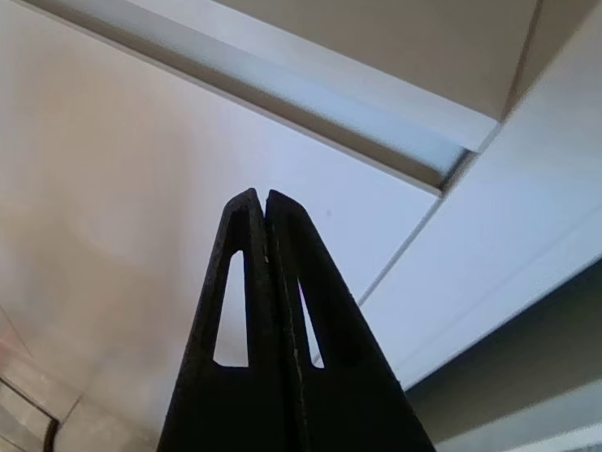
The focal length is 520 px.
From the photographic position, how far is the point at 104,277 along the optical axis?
46.5 cm

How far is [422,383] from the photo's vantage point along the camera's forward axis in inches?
16.52

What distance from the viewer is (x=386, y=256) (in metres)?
0.275

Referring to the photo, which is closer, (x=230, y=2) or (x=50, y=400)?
(x=230, y=2)

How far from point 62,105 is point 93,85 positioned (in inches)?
1.44

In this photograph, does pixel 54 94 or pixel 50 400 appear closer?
pixel 54 94

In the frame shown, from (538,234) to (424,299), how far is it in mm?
81

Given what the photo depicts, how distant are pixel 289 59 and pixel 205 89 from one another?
0.050 m

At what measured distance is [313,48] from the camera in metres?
0.200

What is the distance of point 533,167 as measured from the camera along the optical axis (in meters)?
0.200

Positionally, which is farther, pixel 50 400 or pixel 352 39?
pixel 50 400

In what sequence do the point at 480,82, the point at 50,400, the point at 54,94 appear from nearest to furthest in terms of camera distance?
the point at 480,82 → the point at 54,94 → the point at 50,400

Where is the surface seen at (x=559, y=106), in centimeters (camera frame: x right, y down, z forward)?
(8.0, -3.8, 17.8)

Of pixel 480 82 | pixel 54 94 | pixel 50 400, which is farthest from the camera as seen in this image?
pixel 50 400

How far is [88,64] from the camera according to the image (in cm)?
25.6

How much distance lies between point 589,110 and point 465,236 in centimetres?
7.8

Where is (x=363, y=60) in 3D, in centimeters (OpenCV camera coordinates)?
(2.2, -6.1, 19.8)

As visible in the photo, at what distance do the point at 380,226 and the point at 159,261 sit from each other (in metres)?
0.198

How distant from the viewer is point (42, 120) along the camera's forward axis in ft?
1.018

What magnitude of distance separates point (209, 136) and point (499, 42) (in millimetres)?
133

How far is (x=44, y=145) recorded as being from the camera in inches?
13.04

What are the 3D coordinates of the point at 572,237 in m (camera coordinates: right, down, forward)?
(0.104, 0.005, 0.222)

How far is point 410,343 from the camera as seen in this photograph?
1.099 feet
